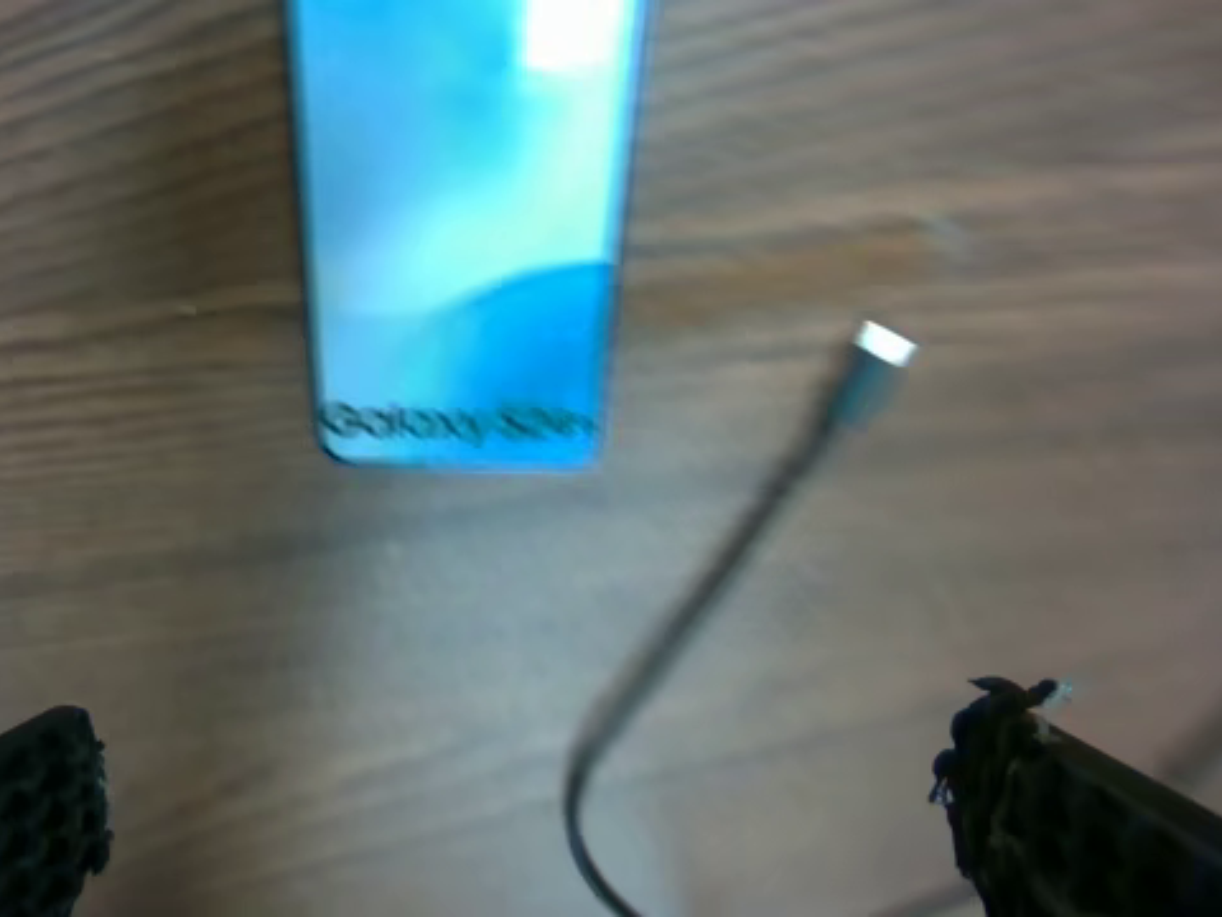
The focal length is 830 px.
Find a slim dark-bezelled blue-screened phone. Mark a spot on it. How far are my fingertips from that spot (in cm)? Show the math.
Where the fingertips would meet: at (495, 753), depth ~ 9.5 cm
Slim dark-bezelled blue-screened phone: at (464, 98), depth ~ 17.9 cm
Forward = object depth - fingertip depth = 17.9 - 9.5 = 8.4 cm
Right of the fingertips ~ -0.8 cm
Down from the fingertips ~ -11.2 cm
Total distance = sqrt(forward**2 + right**2 + down**2) = sqrt(8.4**2 + (-0.8)**2 + (-11.2)**2) = 14.0 cm
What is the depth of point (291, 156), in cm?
19.0
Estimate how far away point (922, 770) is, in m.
0.30
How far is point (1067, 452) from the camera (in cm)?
24.2
